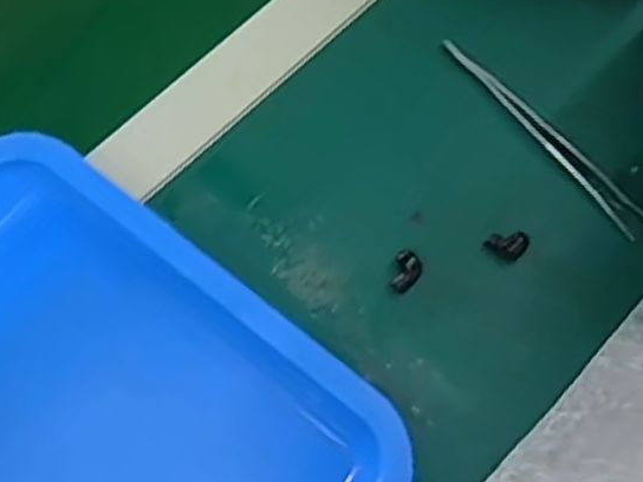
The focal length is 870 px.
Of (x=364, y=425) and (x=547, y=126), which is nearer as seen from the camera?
(x=364, y=425)

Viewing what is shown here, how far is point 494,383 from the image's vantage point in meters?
0.426

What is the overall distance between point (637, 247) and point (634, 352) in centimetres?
5.9

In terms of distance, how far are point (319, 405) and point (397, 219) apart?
0.342 feet

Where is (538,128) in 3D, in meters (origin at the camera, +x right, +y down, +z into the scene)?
(0.117, -0.061, 0.466)

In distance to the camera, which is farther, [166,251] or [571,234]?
[571,234]

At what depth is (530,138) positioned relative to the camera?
0.466 metres

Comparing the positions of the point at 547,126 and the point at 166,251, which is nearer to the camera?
the point at 166,251

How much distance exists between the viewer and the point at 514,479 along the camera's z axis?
1.319 feet

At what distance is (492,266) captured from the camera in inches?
17.52

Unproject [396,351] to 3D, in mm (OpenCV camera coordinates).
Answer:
(37, 54, 431)

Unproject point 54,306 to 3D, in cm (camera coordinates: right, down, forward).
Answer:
(-14.2, 3.4, 46.0)

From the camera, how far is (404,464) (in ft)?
1.266

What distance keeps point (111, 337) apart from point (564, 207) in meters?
0.251

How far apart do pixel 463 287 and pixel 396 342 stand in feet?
0.146

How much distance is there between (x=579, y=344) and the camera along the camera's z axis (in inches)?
16.89

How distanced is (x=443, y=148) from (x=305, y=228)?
8.7cm

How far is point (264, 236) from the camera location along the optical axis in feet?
1.472

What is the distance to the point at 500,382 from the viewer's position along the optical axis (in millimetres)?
426

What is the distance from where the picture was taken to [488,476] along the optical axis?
404 millimetres

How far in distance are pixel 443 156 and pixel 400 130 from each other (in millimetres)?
27
